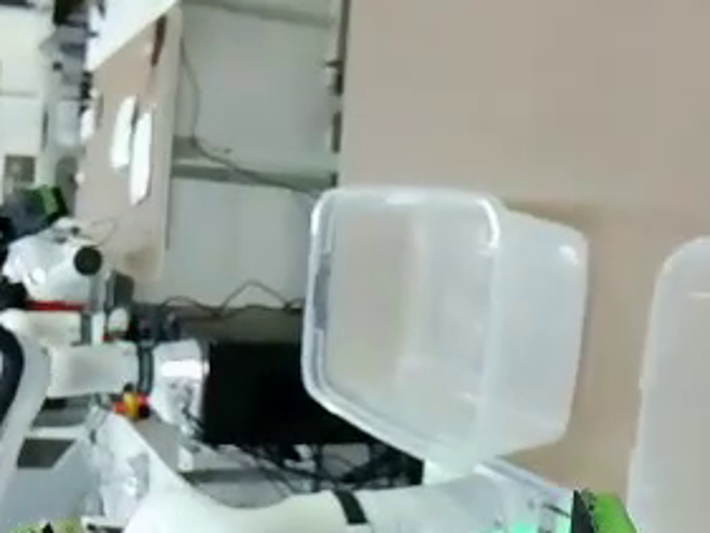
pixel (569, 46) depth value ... 0.73 metres.
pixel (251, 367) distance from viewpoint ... 2.06 metres.
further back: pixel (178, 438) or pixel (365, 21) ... Pixel (178, 438).
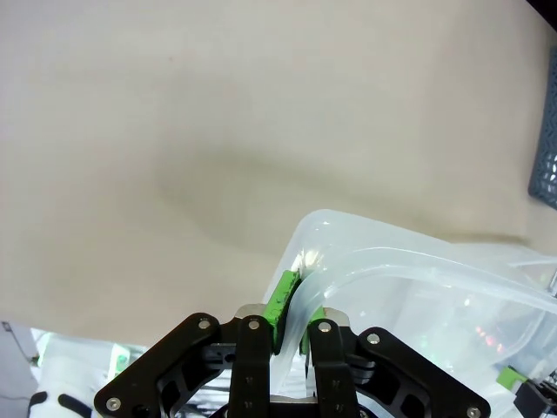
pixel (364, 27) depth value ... 0.28 metres.
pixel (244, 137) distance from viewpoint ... 0.30 metres.
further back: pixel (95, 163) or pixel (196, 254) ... Pixel (196, 254).
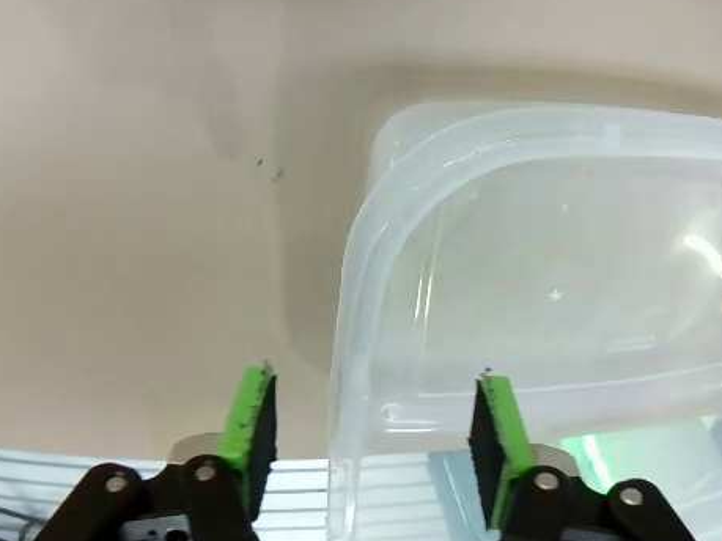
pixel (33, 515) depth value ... 0.48 metres.
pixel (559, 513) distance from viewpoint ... 0.10 metres.
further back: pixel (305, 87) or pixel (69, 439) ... Pixel (69, 439).
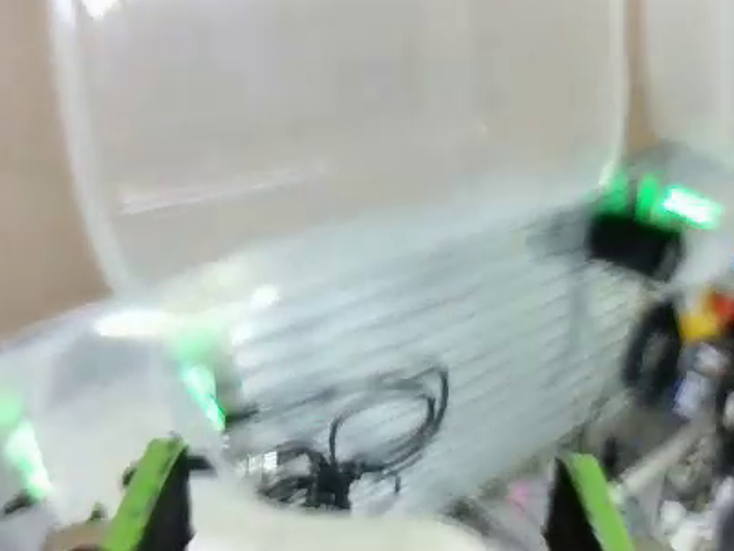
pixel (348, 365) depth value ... 0.67 metres.
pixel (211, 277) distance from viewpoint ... 0.41 metres.
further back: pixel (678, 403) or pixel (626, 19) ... Pixel (678, 403).
